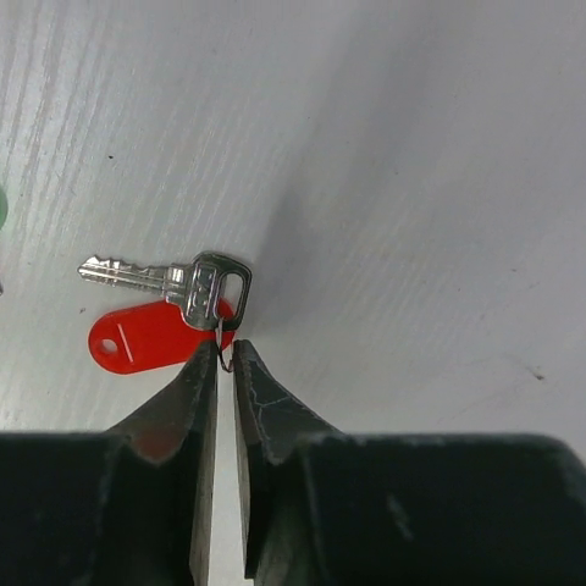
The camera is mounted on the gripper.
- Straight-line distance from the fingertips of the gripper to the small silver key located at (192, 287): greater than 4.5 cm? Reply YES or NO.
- NO.
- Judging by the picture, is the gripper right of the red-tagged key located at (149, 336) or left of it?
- Right.
